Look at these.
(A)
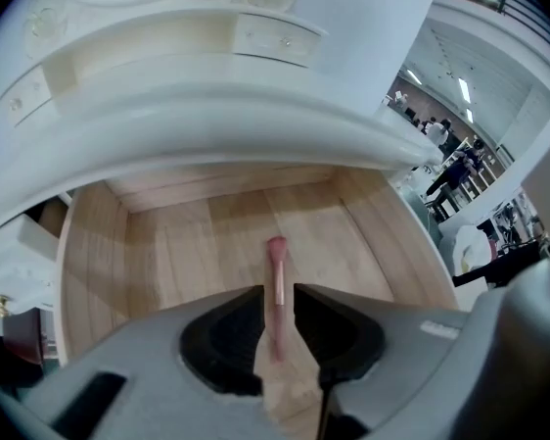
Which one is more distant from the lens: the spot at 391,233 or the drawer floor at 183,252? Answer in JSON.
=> {"result": "spot at 391,233"}
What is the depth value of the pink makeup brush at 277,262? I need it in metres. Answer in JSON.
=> {"result_m": 0.157}
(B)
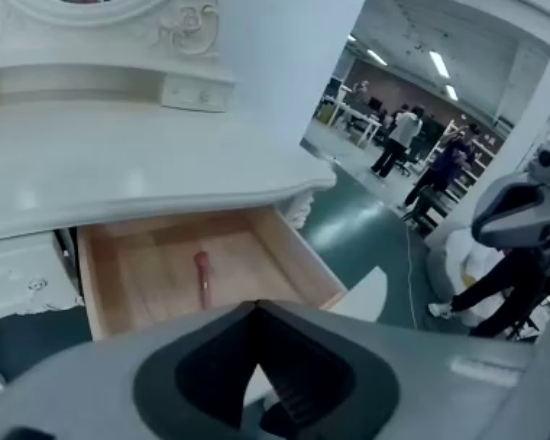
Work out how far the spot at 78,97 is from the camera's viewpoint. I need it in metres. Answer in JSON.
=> {"result_m": 0.303}
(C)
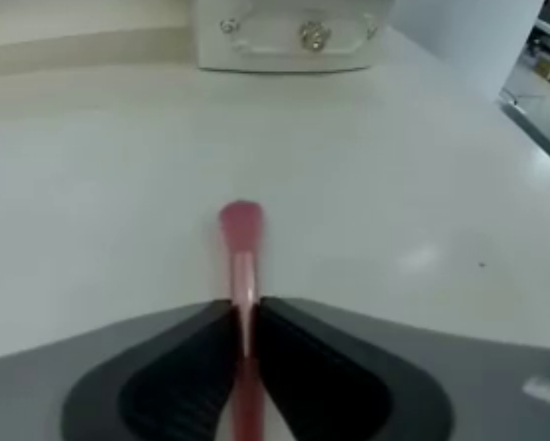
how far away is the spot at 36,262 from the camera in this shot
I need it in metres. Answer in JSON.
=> {"result_m": 0.118}
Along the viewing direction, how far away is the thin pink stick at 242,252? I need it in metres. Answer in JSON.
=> {"result_m": 0.135}
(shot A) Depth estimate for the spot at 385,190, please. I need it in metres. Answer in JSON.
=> {"result_m": 0.163}
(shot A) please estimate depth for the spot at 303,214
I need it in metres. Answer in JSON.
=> {"result_m": 0.205}
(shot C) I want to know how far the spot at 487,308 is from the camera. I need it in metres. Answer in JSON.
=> {"result_m": 0.147}
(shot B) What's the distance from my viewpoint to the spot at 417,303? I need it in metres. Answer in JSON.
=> {"result_m": 1.593}
